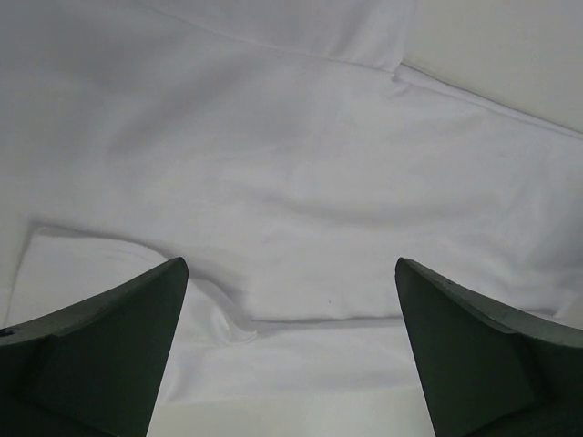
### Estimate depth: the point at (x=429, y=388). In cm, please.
11.2 centimeters

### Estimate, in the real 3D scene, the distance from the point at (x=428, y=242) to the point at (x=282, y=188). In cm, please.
14.2 centimeters

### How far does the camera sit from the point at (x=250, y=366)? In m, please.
0.333 meters

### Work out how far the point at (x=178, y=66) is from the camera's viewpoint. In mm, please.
184 millimeters

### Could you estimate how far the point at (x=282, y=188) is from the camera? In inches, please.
9.3 inches

